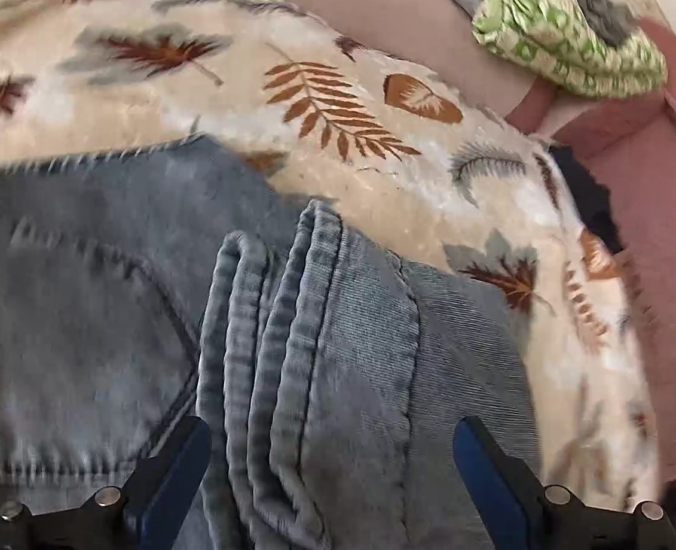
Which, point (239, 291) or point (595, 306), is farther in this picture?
point (595, 306)

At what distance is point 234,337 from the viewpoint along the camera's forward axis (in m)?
0.152

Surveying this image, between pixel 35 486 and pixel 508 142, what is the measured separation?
646mm

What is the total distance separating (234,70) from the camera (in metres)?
0.277

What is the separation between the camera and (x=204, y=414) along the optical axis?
0.133 m

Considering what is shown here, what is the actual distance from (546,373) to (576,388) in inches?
2.30

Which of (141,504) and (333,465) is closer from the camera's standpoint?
(141,504)

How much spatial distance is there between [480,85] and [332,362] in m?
0.607

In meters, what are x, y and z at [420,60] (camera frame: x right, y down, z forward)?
(0.134, -0.356, 0.522)

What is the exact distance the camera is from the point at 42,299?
114mm

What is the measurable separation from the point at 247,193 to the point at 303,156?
0.277 ft

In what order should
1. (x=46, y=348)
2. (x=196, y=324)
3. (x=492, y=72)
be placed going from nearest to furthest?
(x=46, y=348) → (x=196, y=324) → (x=492, y=72)

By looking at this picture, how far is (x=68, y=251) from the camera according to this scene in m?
0.128

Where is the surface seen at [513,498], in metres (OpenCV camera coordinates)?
(0.041, 0.049, 0.065)

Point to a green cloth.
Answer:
(565, 27)

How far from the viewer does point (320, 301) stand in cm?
16.6

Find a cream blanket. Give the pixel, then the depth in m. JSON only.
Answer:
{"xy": [224, 93], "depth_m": 0.256}

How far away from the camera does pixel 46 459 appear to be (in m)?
0.088

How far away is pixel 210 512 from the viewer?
0.357ft
